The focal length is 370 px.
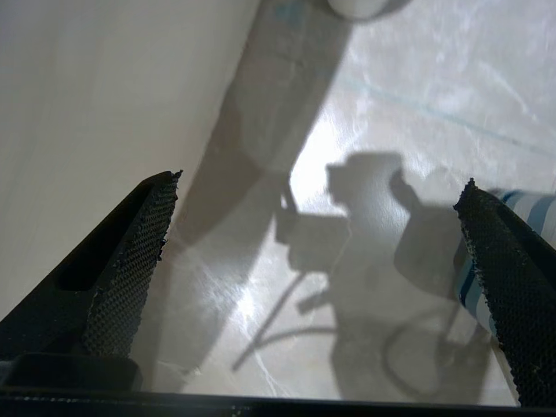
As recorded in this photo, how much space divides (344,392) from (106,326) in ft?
1.111

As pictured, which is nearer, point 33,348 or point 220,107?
point 33,348

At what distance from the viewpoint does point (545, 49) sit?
0.327 metres

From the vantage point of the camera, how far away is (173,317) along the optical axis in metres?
0.367

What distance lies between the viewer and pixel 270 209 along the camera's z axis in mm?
351

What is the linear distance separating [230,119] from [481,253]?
0.279 metres

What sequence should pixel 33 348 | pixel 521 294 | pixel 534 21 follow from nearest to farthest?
pixel 33 348 < pixel 521 294 < pixel 534 21

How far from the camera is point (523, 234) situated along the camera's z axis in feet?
0.298

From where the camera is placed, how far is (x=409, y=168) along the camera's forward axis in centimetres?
34.0

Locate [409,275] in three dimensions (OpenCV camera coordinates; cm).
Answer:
(12.1, 6.2, 34.6)

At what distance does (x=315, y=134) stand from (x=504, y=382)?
291 mm

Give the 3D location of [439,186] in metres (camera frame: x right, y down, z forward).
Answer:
(0.146, -0.019, 0.340)

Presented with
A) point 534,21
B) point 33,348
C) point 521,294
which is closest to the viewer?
point 33,348

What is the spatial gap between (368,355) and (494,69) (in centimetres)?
28.4

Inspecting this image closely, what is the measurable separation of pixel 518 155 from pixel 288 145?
0.205 m

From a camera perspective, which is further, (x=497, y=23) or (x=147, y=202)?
(x=497, y=23)

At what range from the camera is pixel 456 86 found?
33.3 cm

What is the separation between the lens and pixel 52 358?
0.189 feet

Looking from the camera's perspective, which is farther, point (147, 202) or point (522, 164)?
point (522, 164)

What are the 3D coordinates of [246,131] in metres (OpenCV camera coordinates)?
(-0.029, -0.070, 0.347)

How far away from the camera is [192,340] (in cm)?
36.7

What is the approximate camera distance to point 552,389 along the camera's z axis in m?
0.071

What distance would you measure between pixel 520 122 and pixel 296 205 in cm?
21.2
